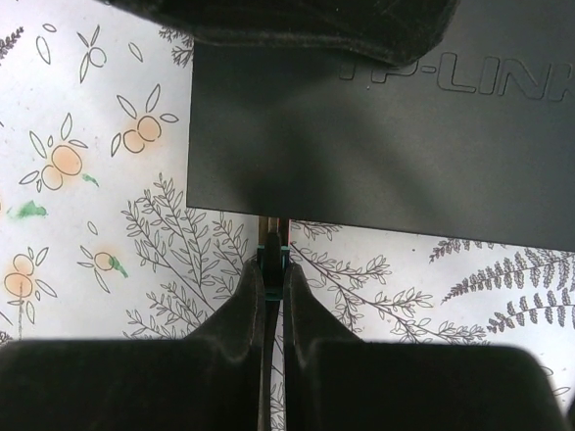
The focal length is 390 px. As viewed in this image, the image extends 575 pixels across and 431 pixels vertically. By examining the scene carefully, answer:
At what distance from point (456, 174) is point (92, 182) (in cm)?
13.4

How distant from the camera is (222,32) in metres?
0.062

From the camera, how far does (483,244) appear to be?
0.148 m

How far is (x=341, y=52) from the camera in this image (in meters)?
0.112

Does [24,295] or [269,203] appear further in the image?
[24,295]

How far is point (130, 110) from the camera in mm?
145

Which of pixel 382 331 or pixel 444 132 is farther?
pixel 382 331

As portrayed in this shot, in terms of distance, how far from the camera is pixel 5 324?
0.168 m

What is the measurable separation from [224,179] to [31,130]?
8.8 centimetres

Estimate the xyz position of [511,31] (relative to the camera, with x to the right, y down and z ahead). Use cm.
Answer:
(6.2, -5.1, 10.8)

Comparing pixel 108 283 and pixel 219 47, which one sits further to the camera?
pixel 108 283

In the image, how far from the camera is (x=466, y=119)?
0.114m

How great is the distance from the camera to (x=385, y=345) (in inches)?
1.36

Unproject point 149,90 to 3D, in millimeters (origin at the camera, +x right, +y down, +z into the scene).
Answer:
(-52, -47, 143)

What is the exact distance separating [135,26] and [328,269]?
116 millimetres

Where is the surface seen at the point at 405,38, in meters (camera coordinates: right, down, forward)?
(0.028, -0.042, 0.092)

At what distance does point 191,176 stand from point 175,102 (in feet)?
0.124

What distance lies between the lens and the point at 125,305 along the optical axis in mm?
162

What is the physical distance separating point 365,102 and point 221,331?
0.077 m

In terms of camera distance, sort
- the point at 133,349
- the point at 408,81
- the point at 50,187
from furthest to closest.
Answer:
the point at 50,187, the point at 408,81, the point at 133,349

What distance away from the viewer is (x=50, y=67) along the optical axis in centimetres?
14.3

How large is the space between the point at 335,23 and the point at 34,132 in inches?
5.14

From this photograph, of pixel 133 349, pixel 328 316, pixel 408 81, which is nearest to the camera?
pixel 133 349
